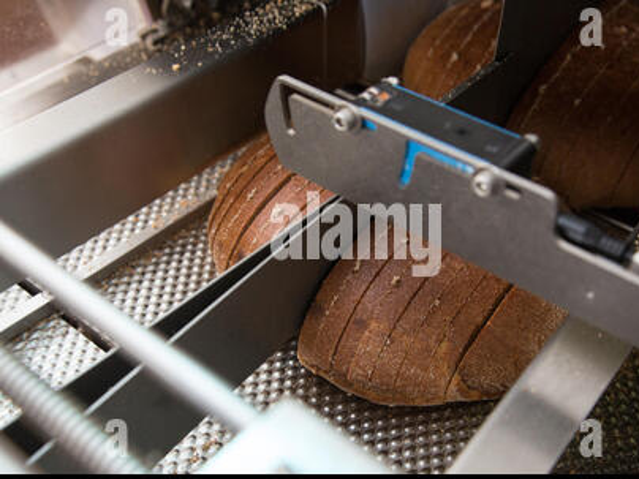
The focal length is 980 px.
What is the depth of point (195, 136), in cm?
67.1
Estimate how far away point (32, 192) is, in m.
0.583
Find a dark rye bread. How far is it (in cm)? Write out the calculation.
Pixel: (421, 332)
Opposite edges: (301, 332), (551, 332)
Size in the image = 551 - 301 = 250 px
Actual size ≈ 16.0 cm
Distance from the camera = focal length × actual size / size in the image = 980 × 16.0 / 250 = 62.7 cm
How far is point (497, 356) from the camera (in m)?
0.618
